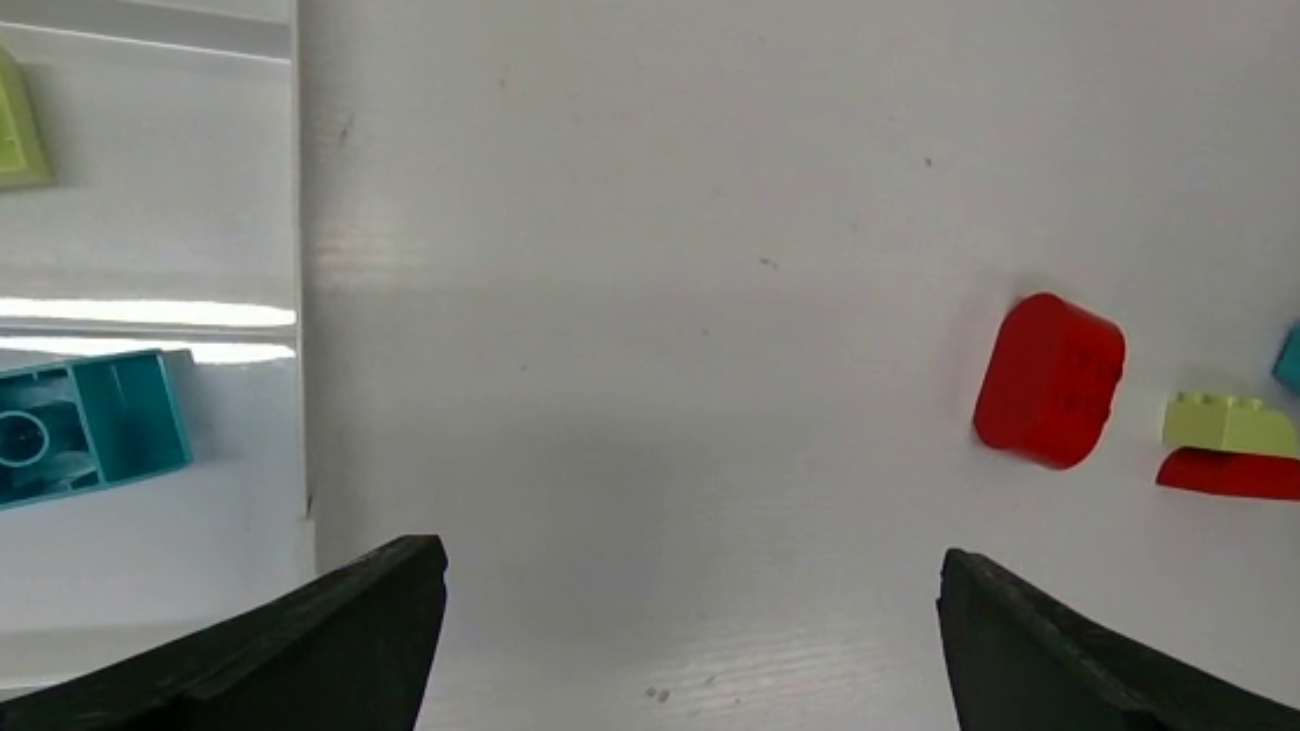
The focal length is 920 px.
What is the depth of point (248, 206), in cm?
26.2
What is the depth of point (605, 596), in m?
0.32
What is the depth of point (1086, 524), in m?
0.40
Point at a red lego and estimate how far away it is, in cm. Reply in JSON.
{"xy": [1053, 377], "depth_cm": 33.6}
